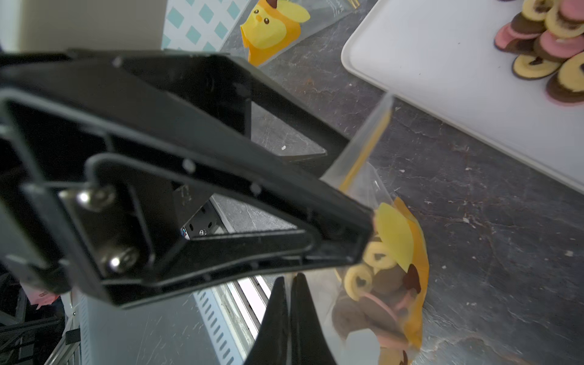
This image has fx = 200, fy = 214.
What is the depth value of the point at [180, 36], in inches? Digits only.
20.2

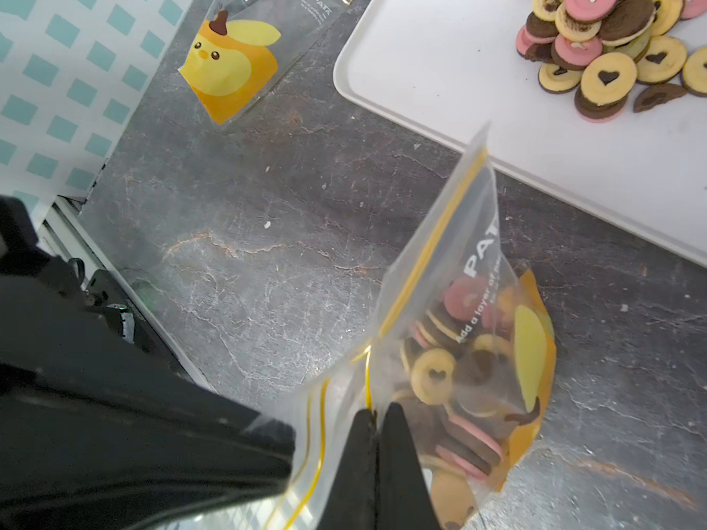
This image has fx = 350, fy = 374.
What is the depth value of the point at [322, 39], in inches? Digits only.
14.7

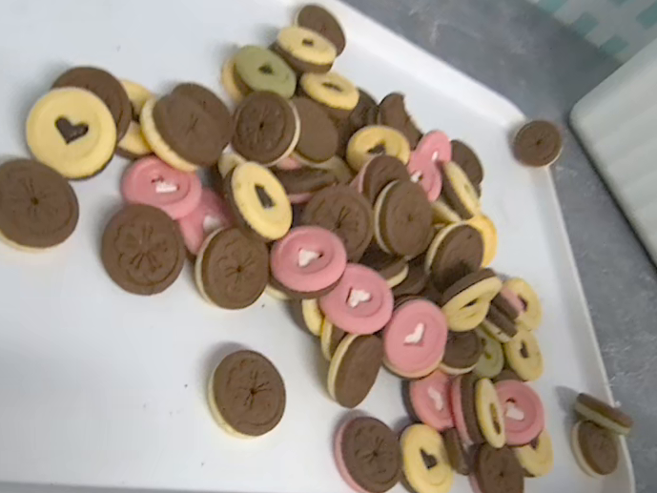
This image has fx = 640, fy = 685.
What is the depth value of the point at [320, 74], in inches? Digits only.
13.3

